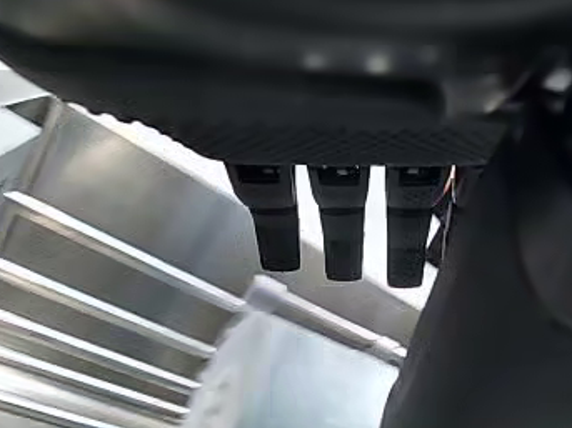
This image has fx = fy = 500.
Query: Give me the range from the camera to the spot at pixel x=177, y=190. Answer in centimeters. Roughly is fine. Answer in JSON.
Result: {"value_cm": 38}
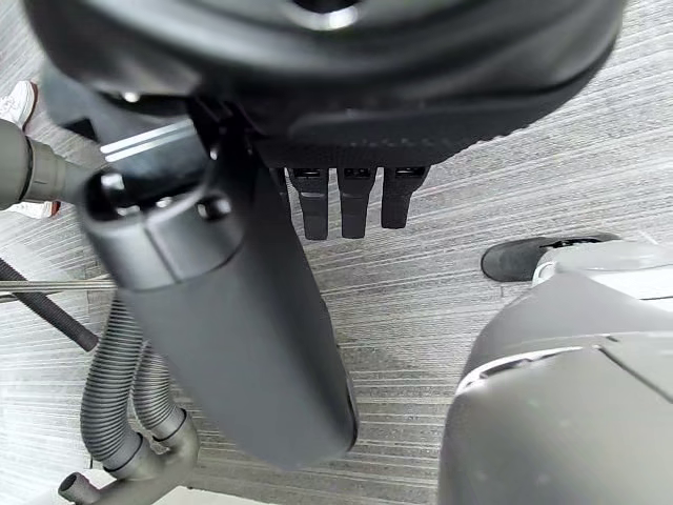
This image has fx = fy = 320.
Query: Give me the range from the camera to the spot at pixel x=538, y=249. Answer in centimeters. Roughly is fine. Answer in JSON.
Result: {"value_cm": 52}
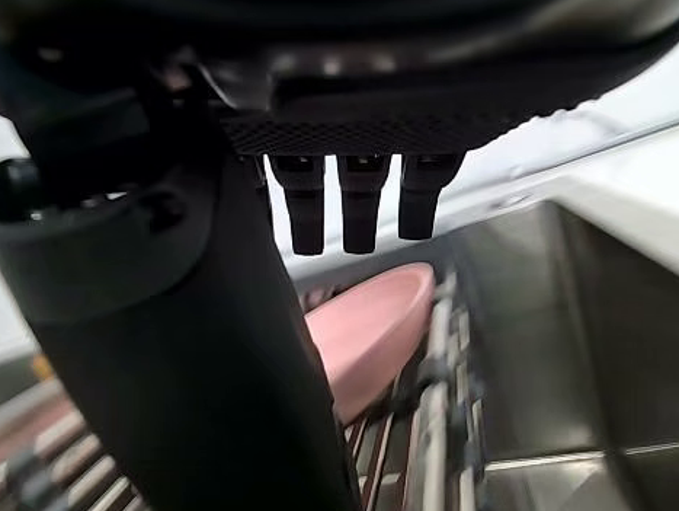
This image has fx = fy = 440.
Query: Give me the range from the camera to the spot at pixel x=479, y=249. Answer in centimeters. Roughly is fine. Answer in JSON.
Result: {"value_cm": 29}
